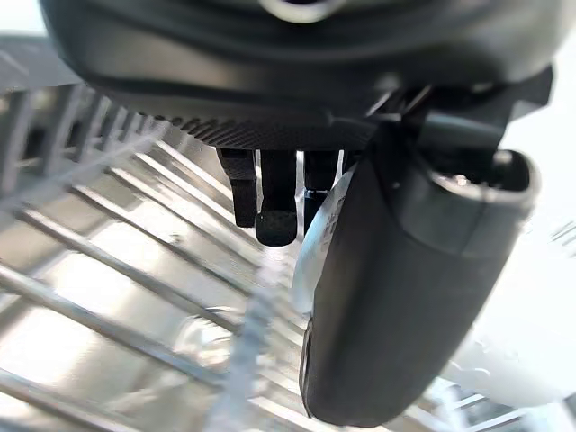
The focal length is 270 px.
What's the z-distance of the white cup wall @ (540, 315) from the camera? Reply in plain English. 8.1 cm, roughly.
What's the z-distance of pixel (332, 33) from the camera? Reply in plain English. 3.6 cm, roughly.
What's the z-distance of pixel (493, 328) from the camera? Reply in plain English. 8.1 cm, roughly.
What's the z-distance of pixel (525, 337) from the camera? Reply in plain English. 8.2 cm, roughly.
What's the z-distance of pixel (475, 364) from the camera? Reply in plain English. 8.6 cm, roughly.
